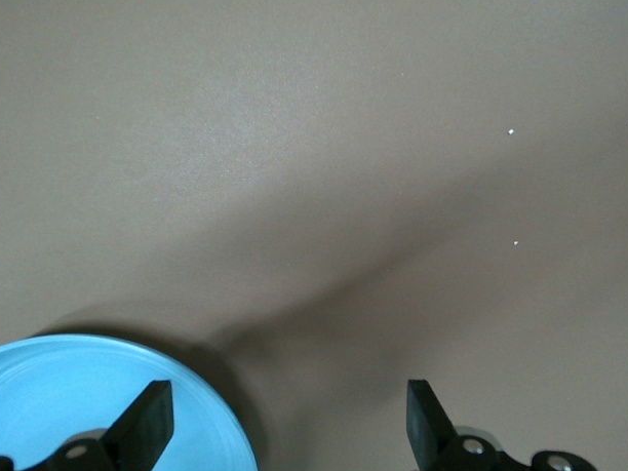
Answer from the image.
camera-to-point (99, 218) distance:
22 cm
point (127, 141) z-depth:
22 cm
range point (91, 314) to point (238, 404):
10 cm
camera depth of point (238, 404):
25 cm
